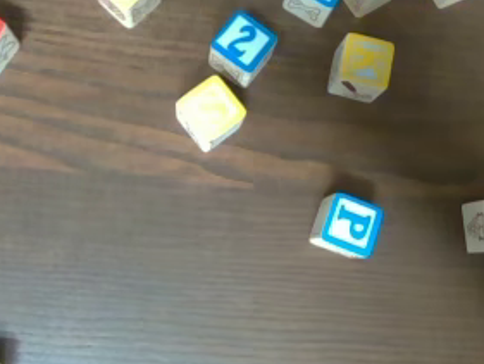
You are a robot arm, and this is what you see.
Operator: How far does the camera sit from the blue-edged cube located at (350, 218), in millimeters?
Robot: 318 millimeters.
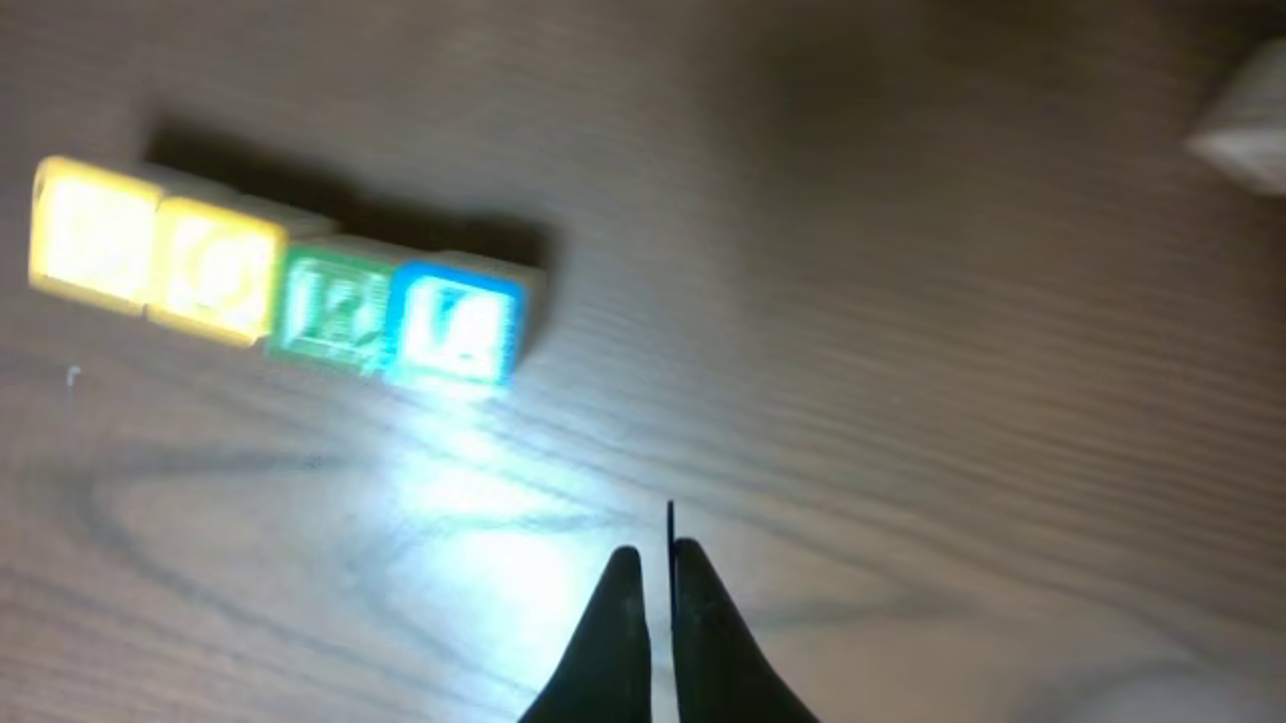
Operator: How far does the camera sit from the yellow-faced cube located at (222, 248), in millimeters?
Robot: 157 millimeters.
